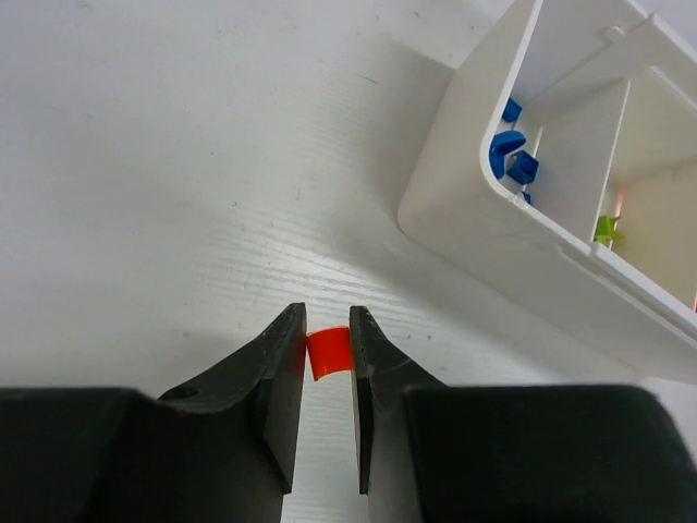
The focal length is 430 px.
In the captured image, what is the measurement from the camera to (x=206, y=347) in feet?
0.656

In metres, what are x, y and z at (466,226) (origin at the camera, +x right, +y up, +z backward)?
(0.055, 0.020, -0.201)

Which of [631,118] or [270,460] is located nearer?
[270,460]

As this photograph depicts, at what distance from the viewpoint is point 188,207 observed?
20.5cm

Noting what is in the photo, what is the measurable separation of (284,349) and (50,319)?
135 mm

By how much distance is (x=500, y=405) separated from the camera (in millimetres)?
33

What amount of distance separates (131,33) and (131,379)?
16.5cm

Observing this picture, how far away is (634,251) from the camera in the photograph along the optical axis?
0.943 ft

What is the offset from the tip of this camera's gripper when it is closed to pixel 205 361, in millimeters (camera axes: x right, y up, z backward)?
(-62, -28, -49)

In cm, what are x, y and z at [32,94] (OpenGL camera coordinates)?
(-14.1, 7.7, -18.6)

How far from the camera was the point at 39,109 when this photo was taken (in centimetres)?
18.7

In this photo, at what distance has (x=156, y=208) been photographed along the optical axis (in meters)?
0.200

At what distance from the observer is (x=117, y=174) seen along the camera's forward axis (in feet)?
0.639

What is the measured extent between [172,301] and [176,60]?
0.121 m

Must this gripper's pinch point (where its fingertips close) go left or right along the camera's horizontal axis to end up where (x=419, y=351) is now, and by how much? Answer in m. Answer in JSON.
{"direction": "right", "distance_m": 0.045}

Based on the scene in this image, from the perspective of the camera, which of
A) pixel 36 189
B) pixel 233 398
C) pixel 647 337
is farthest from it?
pixel 647 337

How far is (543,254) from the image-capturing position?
0.634 ft

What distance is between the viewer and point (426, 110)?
268mm

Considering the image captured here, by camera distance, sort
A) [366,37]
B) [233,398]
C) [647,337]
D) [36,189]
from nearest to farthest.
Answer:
[233,398], [36,189], [647,337], [366,37]

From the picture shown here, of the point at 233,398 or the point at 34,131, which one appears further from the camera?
the point at 34,131

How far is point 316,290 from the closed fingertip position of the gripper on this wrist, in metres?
0.076

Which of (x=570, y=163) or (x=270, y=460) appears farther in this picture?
(x=570, y=163)

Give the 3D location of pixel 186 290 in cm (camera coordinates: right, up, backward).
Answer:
(-7.7, -1.1, -20.0)

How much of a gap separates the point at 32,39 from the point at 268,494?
0.223 meters

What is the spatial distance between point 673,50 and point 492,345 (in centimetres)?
18.7

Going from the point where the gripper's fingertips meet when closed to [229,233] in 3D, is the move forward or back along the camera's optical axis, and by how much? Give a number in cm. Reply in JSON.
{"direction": "forward", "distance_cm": 6.1}

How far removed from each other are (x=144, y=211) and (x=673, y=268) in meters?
0.300
